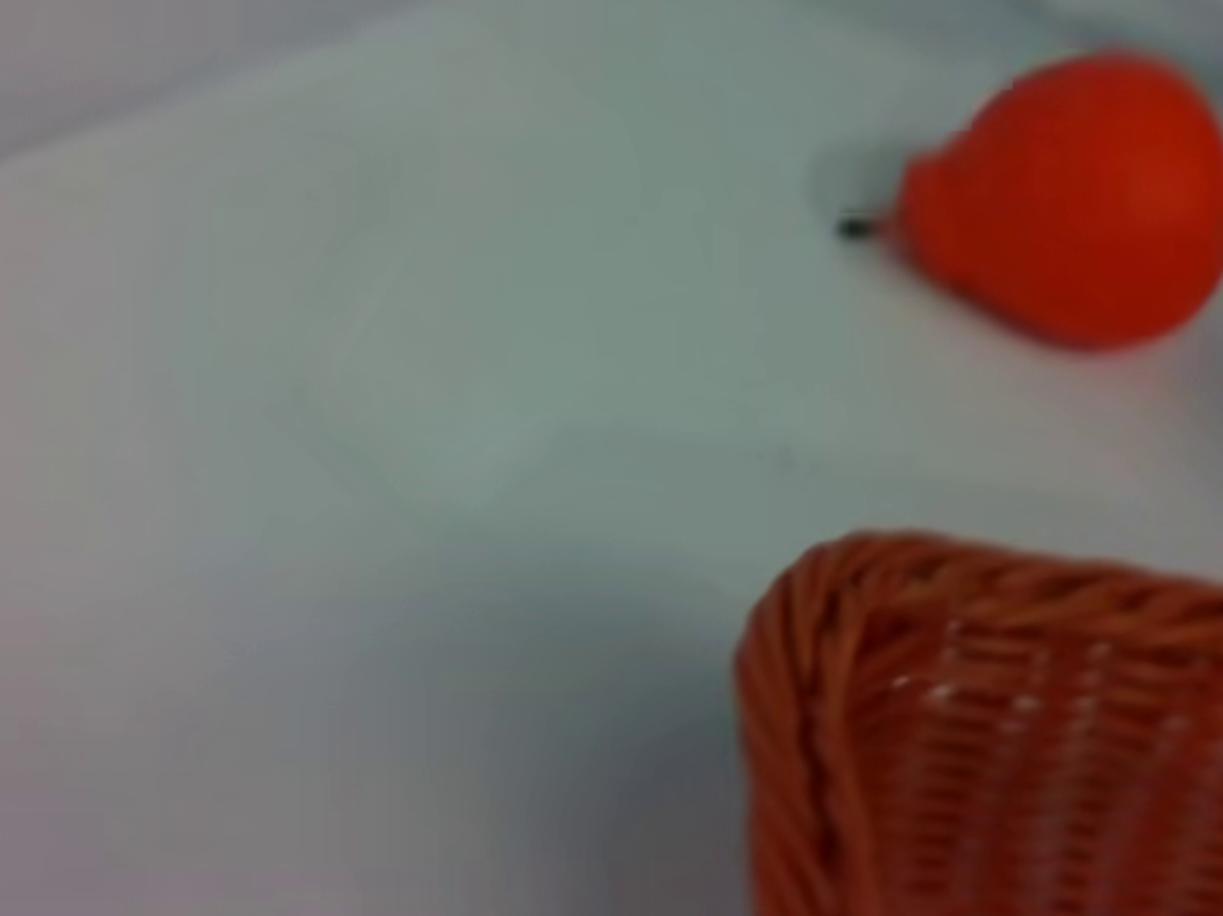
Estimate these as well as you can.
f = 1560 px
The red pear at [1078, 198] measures 8.5 centimeters across.
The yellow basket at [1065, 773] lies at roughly 30.7 centimeters from the camera.
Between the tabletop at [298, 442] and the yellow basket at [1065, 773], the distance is 18.4 centimeters.
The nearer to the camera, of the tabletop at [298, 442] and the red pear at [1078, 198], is the tabletop.
